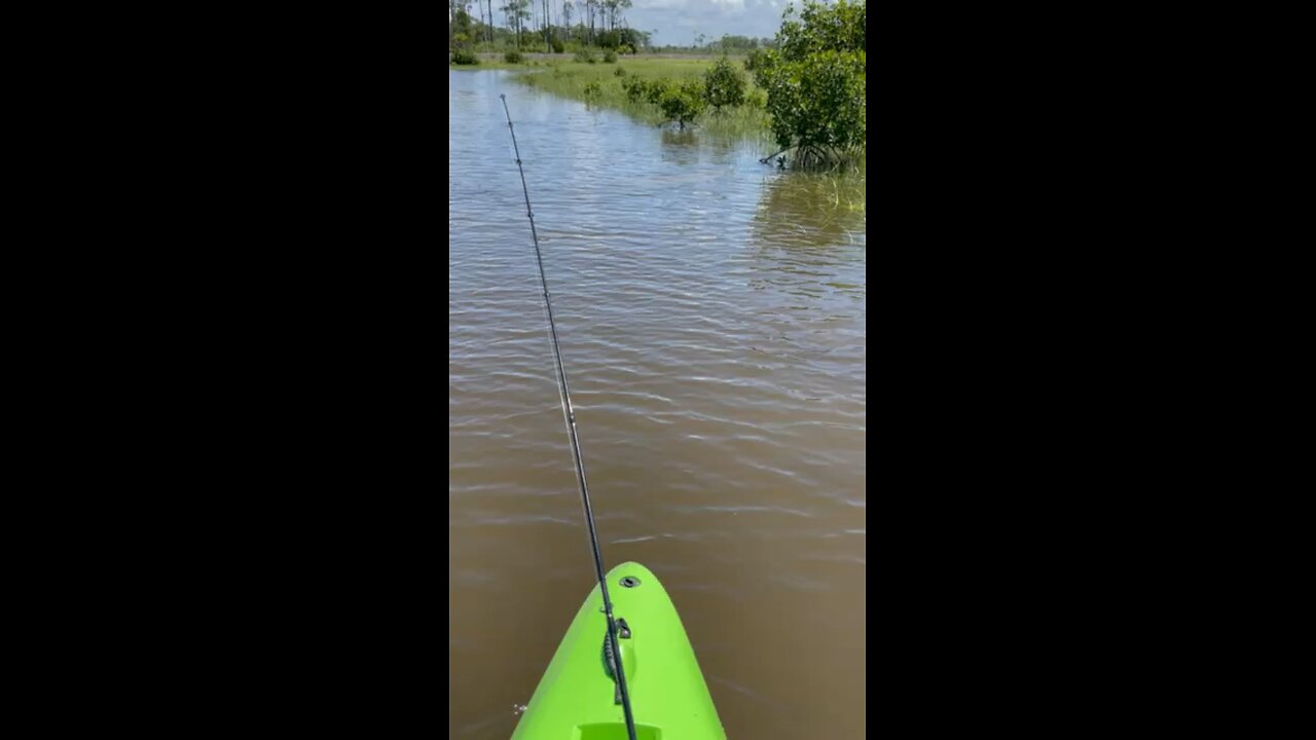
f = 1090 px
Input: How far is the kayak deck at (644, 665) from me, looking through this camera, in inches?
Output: 127.7
